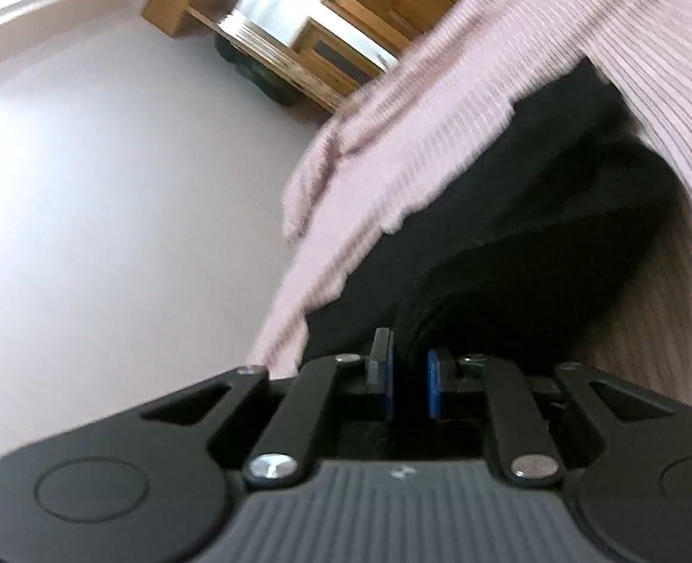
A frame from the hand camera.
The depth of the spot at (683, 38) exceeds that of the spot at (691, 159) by 4.3 centimeters.
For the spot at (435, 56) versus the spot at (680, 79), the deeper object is the spot at (435, 56).
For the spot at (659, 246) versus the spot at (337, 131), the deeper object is the spot at (337, 131).
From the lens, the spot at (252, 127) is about 307.8 centimeters away.
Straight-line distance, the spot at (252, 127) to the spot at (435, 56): 231.0 centimeters.
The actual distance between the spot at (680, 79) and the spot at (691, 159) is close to 8.9 centimeters.
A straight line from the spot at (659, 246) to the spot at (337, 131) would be 125.1 centimeters long.
